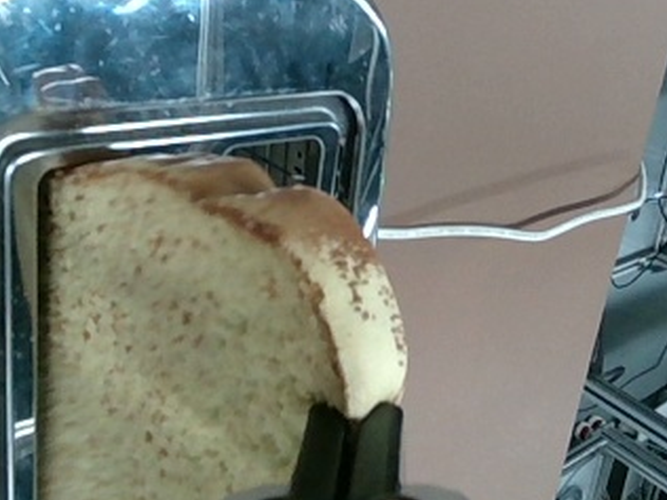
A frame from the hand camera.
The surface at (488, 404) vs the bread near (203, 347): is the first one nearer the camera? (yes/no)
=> No.
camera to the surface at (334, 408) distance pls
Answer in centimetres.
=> Estimated at 15.7 cm.
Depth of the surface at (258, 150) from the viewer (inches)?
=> It's roughly 9.8 in from the lens.
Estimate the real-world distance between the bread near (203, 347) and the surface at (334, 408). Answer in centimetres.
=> ~3.5 cm
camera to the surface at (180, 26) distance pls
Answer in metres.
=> Roughly 0.212 m from the viewpoint.
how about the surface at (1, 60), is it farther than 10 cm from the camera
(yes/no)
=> Yes.
